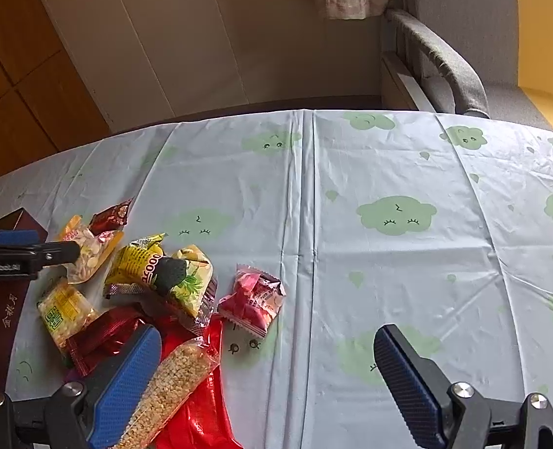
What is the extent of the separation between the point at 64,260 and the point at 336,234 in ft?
0.794

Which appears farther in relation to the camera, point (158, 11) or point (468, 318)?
point (158, 11)

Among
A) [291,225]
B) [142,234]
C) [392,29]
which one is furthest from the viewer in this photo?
[392,29]

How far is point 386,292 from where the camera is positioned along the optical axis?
0.686ft

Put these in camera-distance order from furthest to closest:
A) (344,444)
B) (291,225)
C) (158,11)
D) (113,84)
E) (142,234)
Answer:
(113,84), (158,11), (142,234), (291,225), (344,444)

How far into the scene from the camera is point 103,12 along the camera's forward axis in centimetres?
92.0

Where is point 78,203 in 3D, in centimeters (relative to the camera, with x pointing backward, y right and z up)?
(-34.8, -27.0, 3.3)

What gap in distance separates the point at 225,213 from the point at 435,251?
0.629 ft

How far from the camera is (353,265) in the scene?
0.228 m

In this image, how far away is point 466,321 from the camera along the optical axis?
0.593 ft

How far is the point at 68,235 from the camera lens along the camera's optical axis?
27.4 centimetres

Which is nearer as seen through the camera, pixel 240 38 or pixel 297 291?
pixel 297 291

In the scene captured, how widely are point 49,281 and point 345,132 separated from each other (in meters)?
0.383

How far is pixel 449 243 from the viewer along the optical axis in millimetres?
223

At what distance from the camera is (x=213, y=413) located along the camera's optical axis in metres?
0.158

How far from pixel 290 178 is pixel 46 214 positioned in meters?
0.363

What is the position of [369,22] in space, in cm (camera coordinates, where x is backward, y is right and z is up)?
(-92.7, 35.8, 77.6)

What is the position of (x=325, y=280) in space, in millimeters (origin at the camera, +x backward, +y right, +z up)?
(-224, 38, -43)

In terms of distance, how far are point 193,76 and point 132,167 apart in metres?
1.050

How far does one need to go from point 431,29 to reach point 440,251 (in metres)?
0.823

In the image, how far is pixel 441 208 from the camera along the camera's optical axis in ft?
0.806

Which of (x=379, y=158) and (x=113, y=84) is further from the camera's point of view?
(x=113, y=84)

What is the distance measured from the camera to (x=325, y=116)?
1.167 feet
